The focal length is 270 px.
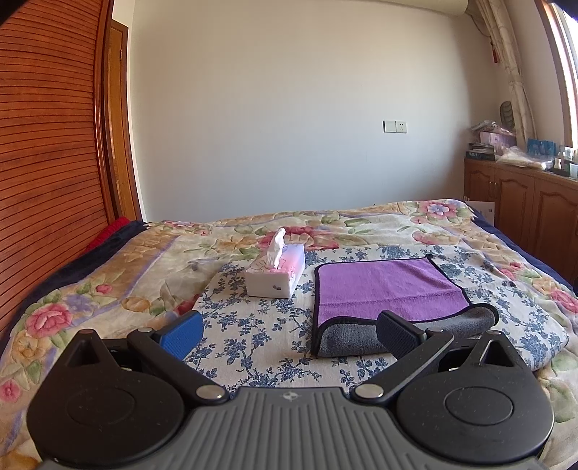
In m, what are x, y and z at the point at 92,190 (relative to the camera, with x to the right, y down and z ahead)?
(-0.661, -0.198, 0.696)

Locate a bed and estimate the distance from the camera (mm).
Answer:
(108, 275), 556 mm

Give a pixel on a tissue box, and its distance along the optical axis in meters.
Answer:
(276, 275), 0.447 meters

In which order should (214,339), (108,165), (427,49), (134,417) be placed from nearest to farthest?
(134,417), (214,339), (108,165), (427,49)

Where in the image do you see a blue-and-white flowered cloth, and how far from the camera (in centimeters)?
(260, 325), 38.8 centimeters

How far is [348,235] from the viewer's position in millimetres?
807

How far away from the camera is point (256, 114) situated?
4.882 feet

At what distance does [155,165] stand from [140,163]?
13.4cm

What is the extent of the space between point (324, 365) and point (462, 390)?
266mm

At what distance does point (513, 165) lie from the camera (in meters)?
1.00

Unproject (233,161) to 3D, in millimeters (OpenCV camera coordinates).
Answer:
(-361, -556, 1597)

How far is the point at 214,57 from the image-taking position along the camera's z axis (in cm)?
134.0

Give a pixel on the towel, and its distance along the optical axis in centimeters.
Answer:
[390,289], 44.4 centimeters

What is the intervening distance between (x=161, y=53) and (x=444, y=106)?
194.5 centimetres

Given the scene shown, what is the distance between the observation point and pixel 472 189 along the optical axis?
1.47 meters

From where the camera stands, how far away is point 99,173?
72.3 cm

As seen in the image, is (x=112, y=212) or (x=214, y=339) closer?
(x=214, y=339)

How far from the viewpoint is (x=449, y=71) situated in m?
1.29

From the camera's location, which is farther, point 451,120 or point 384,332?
point 451,120

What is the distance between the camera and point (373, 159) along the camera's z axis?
61.47 inches

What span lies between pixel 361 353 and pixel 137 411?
0.30m
